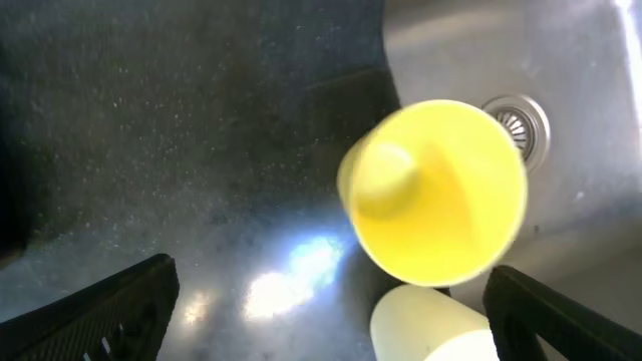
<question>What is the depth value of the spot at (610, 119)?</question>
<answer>~44.6cm</answer>
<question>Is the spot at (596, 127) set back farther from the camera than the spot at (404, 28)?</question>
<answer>yes</answer>
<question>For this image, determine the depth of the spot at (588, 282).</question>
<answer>~44.0cm</answer>
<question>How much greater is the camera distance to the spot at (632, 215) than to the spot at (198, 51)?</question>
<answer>~26.2cm</answer>
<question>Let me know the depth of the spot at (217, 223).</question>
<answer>~20.2cm</answer>
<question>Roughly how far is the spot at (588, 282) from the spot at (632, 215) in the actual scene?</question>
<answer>~12.0cm</answer>
